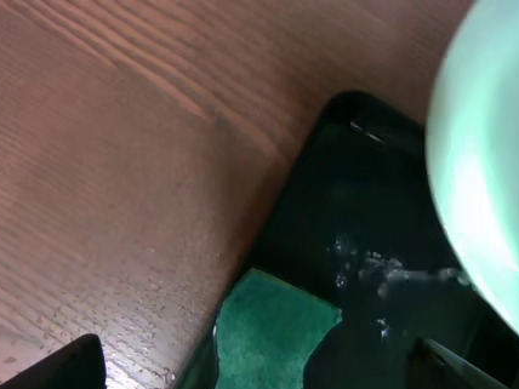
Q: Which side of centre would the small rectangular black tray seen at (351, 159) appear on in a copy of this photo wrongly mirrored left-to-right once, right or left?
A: left
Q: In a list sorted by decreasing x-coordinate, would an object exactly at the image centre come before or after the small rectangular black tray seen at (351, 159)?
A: after
